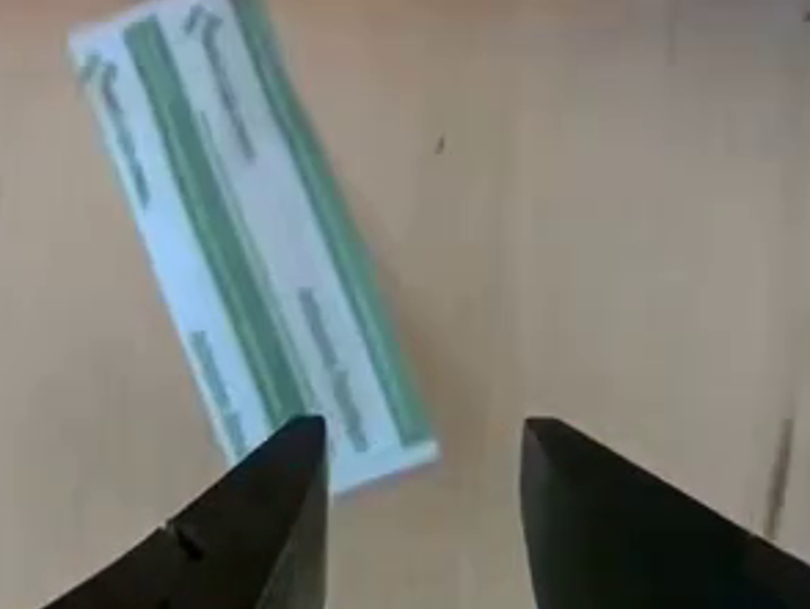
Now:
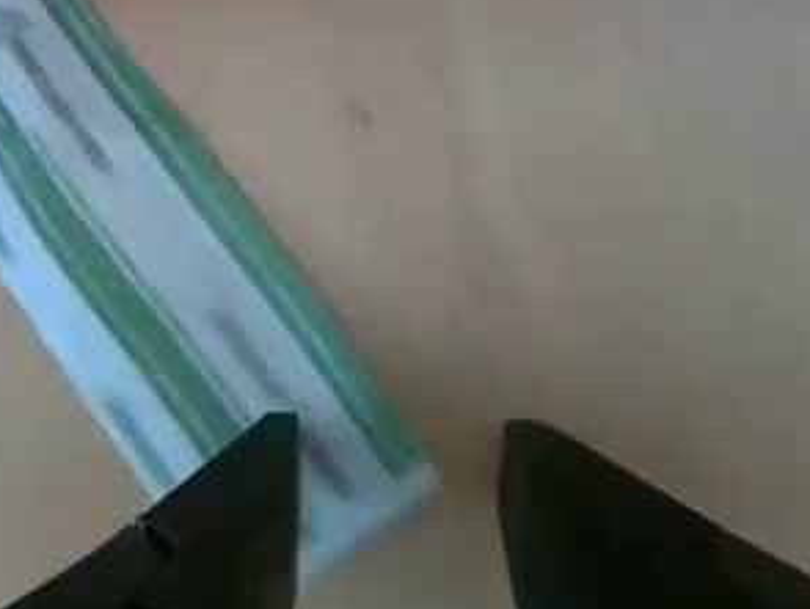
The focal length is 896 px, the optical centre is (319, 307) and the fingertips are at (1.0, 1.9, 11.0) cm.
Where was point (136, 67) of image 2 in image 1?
[294, 92]
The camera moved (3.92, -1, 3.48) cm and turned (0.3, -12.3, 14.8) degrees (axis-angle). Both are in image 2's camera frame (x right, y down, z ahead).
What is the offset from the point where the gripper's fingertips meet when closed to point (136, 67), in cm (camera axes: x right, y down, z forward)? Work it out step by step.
In image 1: (294, 92)
Lens distortion: small
Corrected for the turn = (294, 92) rotated by (-0.3, 12.3, -14.8) degrees = (431, 83)
Parallax in x = 431 - 136 = 295 px
Pixels from centre = 431 - 319 = 112 px
Depth = (focal length * move right - pixels from centre * move ahead) / parallax = (896 * 3.92 - 112 * 3.48) / 295 = (3512.32 - 389.76) / 295 = 3122.56 / 295 = 10.6 cm
Right of the camera = (x - centre x) * depth / focal length = (136 - 319) * 10.6 / 896 = -2.2 cm
Down from the camera = (y - centre y) * depth / focal length = (67 - 307) * 10.6 / 896 = -2.8 cm
From the fingertips = (right, down, depth) - fingertips = (-2.2, -2.8, 10.6) - (1.0, 1.9, 11.0) = (-3.2, -4.7, -0.4) cm
Between the fingers? no
